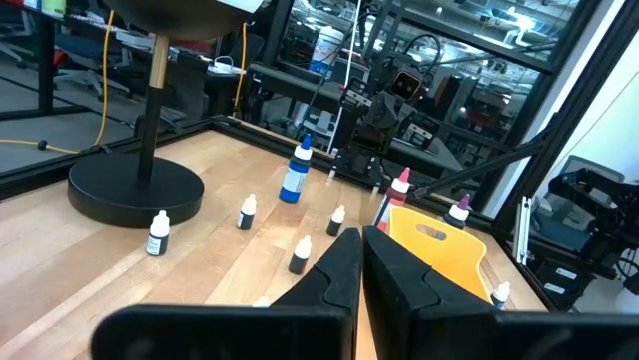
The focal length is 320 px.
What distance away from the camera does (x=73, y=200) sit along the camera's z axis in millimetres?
353

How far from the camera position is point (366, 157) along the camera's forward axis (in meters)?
0.750

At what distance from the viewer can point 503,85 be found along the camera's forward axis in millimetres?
2716

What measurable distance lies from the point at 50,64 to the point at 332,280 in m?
2.539

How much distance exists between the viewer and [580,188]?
0.728m

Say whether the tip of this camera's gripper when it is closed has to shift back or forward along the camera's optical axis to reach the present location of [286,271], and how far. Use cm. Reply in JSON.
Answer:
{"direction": "forward", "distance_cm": 27.3}

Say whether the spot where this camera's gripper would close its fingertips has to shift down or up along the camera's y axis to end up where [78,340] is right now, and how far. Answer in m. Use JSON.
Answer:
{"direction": "down", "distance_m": 0.096}

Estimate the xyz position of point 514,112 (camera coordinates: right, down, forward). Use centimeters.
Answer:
(165.5, -60.0, 276.1)

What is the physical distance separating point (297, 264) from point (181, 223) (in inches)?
5.96

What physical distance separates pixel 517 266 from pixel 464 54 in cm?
245.6

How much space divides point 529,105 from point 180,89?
2560 mm

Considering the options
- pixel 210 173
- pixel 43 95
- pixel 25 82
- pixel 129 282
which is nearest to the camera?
pixel 129 282

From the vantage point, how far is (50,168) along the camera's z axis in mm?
386

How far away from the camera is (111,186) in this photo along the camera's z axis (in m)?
0.371

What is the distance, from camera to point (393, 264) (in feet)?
0.248

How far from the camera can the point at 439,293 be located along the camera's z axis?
0.062 metres

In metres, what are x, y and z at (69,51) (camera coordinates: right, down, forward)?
(-1.762, -0.910, 2.226)

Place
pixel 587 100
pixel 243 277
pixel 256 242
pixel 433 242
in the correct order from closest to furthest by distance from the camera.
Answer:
pixel 243 277, pixel 256 242, pixel 433 242, pixel 587 100

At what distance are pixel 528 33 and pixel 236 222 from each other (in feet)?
9.474

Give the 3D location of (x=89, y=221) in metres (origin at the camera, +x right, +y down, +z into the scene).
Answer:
(-0.250, 0.042, 0.344)

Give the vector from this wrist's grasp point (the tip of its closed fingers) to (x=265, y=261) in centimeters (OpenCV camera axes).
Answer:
(-7.8, 7.5, 27.5)

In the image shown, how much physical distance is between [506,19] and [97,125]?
10.063ft

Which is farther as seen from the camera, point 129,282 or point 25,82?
point 25,82

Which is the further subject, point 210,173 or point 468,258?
point 210,173

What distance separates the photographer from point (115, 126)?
2.173 metres

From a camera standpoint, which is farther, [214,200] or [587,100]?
[587,100]

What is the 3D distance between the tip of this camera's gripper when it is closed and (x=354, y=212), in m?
0.506
